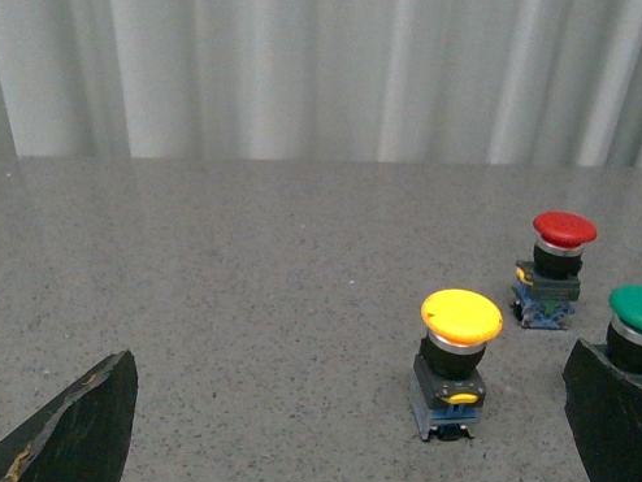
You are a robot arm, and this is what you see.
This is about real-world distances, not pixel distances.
Can you estimate how far the spot at pixel (x=363, y=151) is from the spot at pixel (x=611, y=61)?
Answer:
30.7 cm
Could you estimate how far the spot at pixel (x=384, y=239) is from the camera?
Answer:
48.7 cm
What distance is the spot at pixel (x=363, y=151) from the camera at?
Answer:
68.4 cm
Straight-line distance, the spot at pixel (x=303, y=220) to the spot at pixel (x=384, y=239)?
Answer:
8.4 cm
Compare the spot at pixel (x=203, y=452) with the spot at pixel (x=287, y=355): which one is closer to the camera?
Answer:
the spot at pixel (x=203, y=452)
Farther one, the spot at pixel (x=611, y=61) or the spot at pixel (x=303, y=220)?
Answer:
the spot at pixel (x=611, y=61)
The spot at pixel (x=287, y=355) from the spot at pixel (x=299, y=98), distance?
Answer:
40.3 cm
